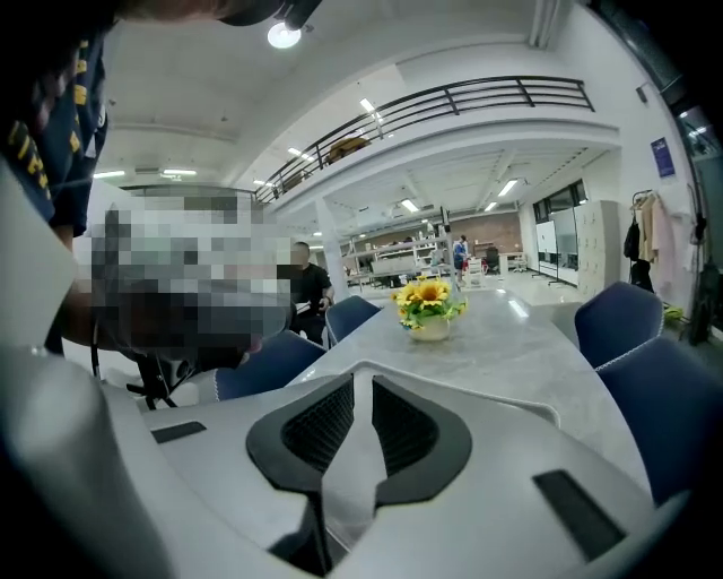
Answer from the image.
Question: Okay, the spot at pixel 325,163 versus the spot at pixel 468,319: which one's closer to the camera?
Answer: spot at pixel 468,319

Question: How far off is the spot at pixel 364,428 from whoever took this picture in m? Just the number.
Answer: 0.23

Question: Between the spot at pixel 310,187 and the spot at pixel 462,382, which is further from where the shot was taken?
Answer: spot at pixel 310,187

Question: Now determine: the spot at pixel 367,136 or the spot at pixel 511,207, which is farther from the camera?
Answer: spot at pixel 511,207

